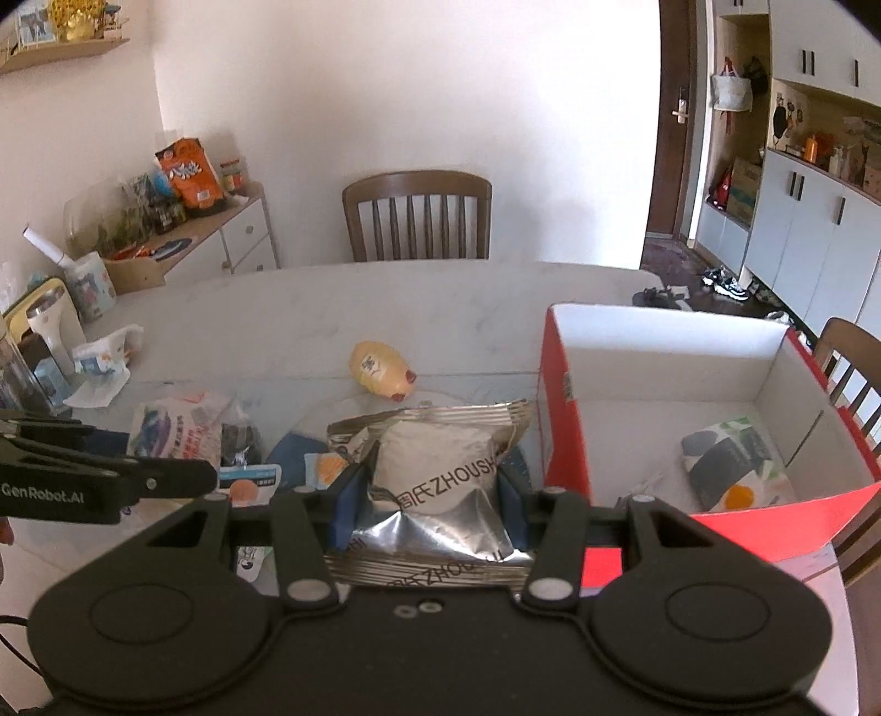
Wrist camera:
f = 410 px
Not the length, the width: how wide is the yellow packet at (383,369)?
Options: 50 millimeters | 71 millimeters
50 millimeters
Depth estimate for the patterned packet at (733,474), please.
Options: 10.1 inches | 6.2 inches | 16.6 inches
10.1 inches
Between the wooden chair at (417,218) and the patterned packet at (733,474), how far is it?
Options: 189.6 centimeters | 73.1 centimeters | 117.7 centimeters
117.7 centimeters
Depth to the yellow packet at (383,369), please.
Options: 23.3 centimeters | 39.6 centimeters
39.6 centimeters
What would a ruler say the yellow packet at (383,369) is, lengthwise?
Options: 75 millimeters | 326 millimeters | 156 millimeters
75 millimeters
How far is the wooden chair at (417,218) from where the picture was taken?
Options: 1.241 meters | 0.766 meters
1.241 meters
